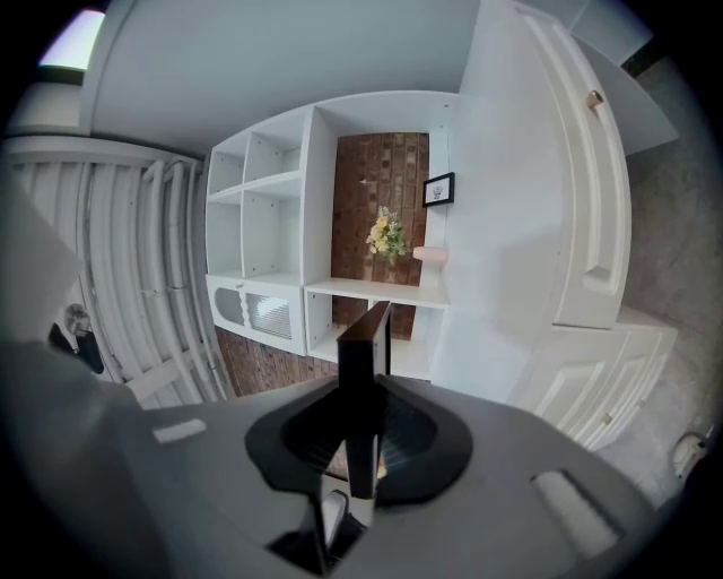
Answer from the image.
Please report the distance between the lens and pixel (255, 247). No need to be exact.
71 centimeters from the camera.
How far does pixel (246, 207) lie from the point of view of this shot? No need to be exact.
Estimated at 61 centimeters.
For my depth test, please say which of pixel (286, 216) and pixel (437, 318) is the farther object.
Pixel (286, 216) is the more distant one.
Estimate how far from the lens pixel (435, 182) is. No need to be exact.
The camera is 56 centimeters from pixel (435, 182).
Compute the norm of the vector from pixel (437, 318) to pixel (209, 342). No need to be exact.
Around 193 centimeters.
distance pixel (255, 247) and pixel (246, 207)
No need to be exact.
I get 18 centimeters.
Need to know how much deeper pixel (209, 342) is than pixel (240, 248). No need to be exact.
41 centimeters, approximately.
